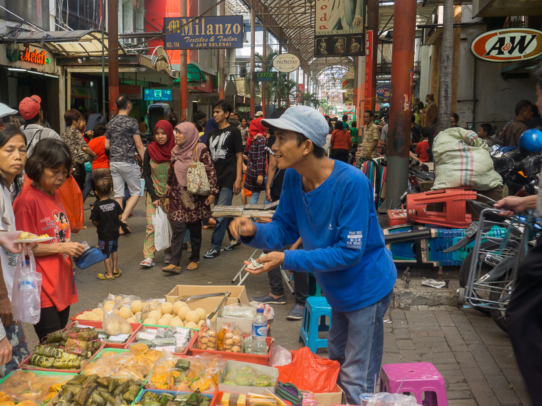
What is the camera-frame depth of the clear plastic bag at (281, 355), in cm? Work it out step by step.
Edge pixels: (269, 358), (292, 358)
True size parallel to the image plane ≈ 15.6 cm
Apparent size = 292 - 269 = 23 px
Focal length ≈ 540 px
Distance from the camera = focal length · true size / apparent size = 540 · 15.6 / 23 = 366.3 cm
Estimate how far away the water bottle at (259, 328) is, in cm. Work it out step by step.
Edge pixels: (259, 308), (259, 354)
True size parallel to the image plane ≈ 31.4 cm
Apparent size = 354 - 308 = 46 px
Distance from the camera = focal length · true size / apparent size = 540 · 31.4 / 46 = 368.6 cm
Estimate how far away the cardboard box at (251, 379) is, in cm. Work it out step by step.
Edge pixels: (220, 375), (277, 381)
True size parallel to the image plane ≈ 33.2 cm
Apparent size = √((277 - 220)² + (381 - 375)²) = 57 px
Distance from the camera = focal length · true size / apparent size = 540 · 33.2 / 57 = 314.5 cm
